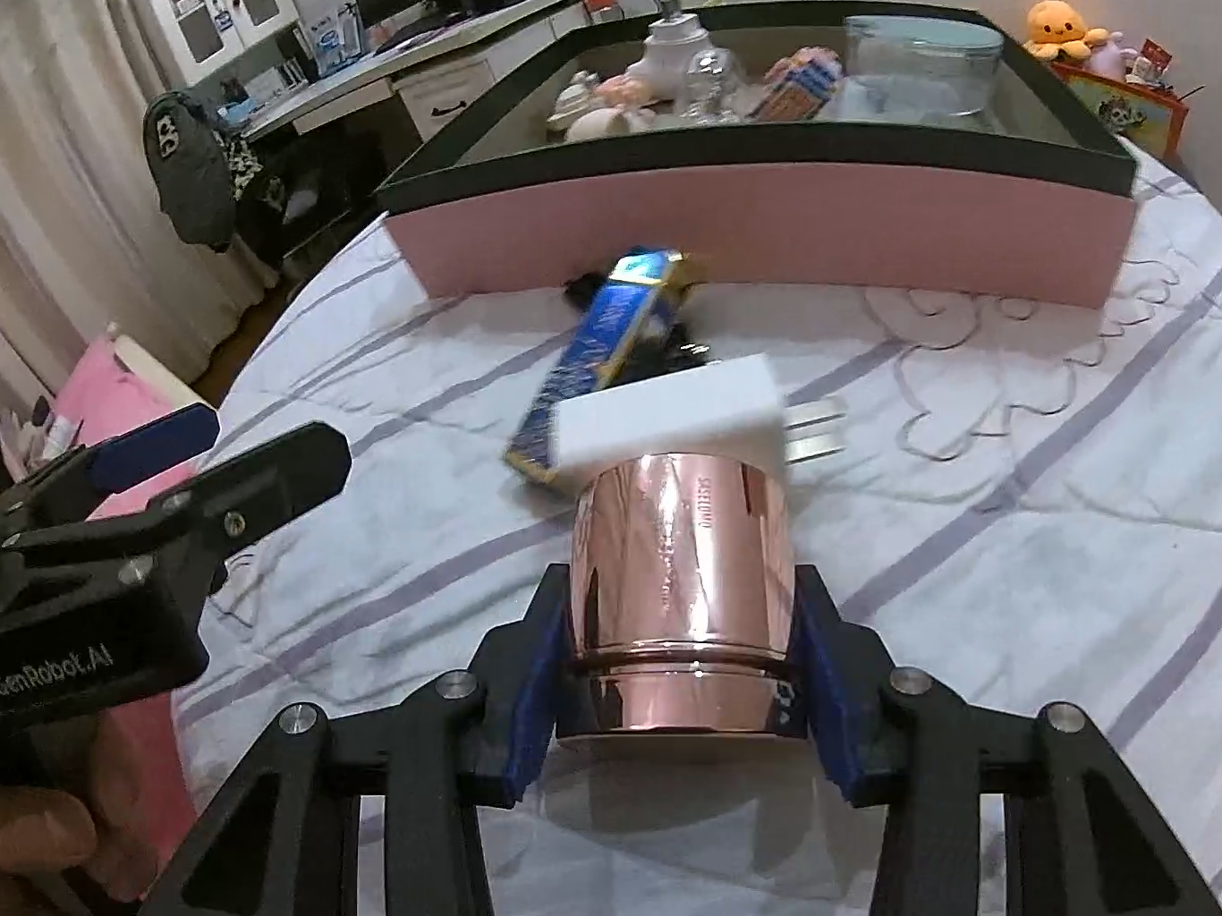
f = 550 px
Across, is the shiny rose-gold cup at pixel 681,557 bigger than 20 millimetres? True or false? true
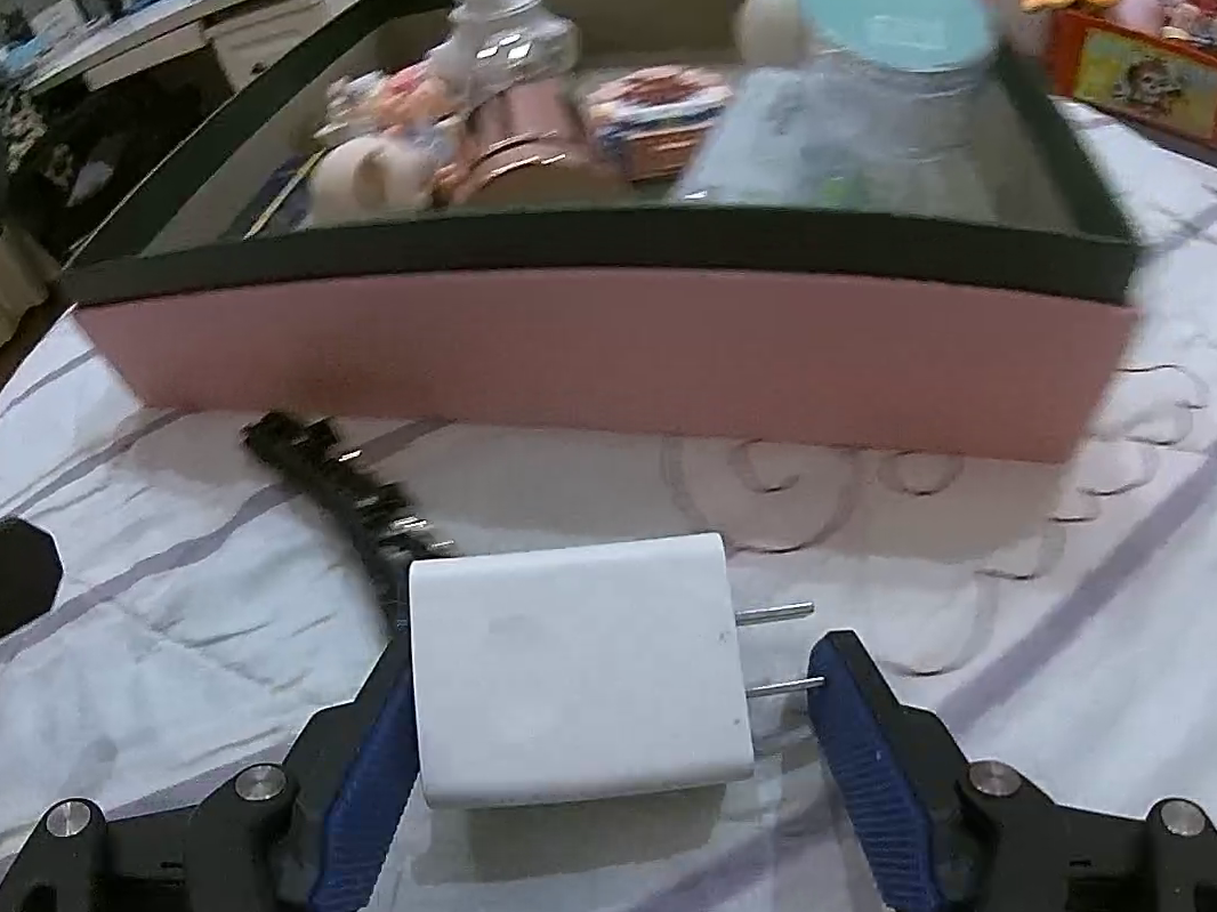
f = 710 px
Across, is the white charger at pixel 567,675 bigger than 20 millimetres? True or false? true
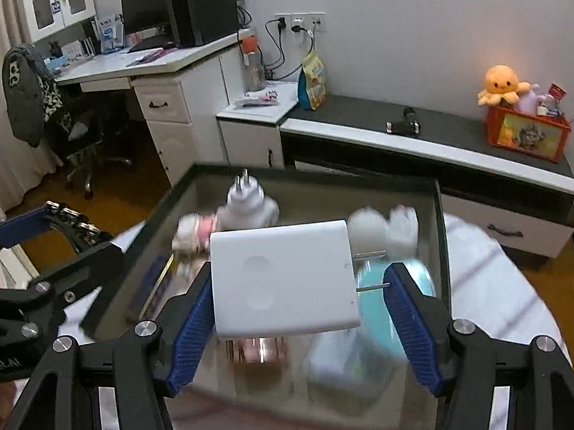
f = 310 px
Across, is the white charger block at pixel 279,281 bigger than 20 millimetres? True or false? true
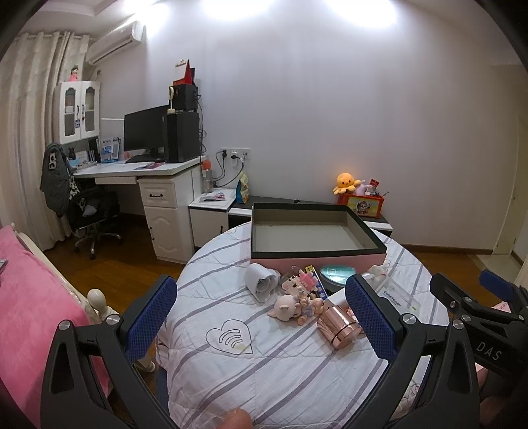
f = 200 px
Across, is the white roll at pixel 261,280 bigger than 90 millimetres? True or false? false
